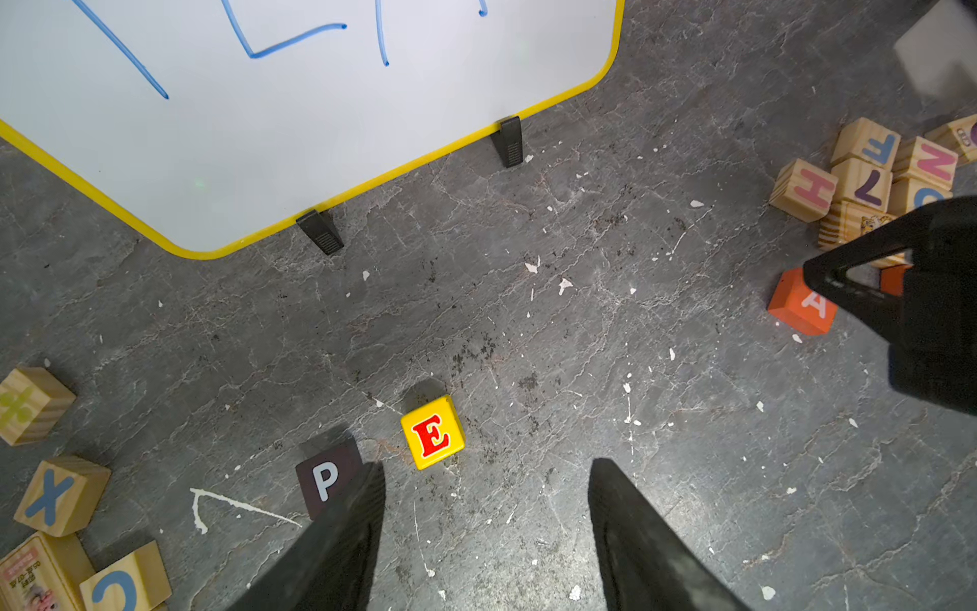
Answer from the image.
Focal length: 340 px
the block lateral displacement (millimeters; positive means right):
194
fingertip plane to the block (millimeters):
125
